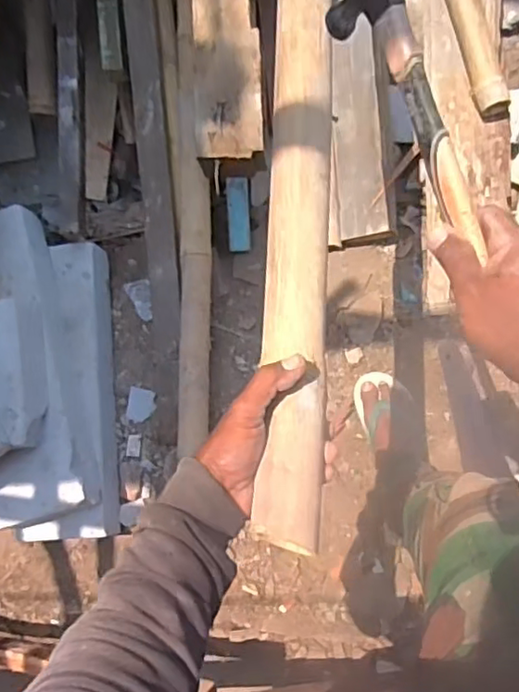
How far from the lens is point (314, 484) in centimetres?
50.3

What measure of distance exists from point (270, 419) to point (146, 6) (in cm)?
108.0

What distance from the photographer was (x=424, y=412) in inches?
48.33

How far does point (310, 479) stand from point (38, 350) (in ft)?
2.756

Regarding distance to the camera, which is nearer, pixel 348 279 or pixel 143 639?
pixel 143 639

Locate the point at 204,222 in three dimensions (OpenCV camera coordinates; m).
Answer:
(-0.107, -0.239, 1.258)

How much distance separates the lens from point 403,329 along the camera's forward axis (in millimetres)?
1270

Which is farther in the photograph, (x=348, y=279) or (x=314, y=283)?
(x=348, y=279)

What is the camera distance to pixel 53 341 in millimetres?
1243

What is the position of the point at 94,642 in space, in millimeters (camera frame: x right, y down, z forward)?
(-112, 200, 397)

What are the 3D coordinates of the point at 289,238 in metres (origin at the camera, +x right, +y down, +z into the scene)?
(0.029, -0.098, 0.581)

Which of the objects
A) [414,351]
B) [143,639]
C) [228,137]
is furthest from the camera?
[414,351]

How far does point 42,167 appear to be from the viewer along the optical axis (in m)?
1.596

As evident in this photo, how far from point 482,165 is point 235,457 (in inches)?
40.92

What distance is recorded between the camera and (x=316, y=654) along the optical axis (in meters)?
1.267

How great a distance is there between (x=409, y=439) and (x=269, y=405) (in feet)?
2.438

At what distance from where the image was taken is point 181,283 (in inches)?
49.35

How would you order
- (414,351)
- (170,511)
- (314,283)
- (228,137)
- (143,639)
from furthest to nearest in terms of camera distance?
(414,351) > (228,137) > (314,283) > (170,511) > (143,639)

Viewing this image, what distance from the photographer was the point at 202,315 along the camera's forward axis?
122.5 cm

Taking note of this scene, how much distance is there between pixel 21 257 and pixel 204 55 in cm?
51.2

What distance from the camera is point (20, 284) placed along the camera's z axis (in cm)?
124.2

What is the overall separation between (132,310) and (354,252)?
50.7 centimetres

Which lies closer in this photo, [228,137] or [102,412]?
[228,137]
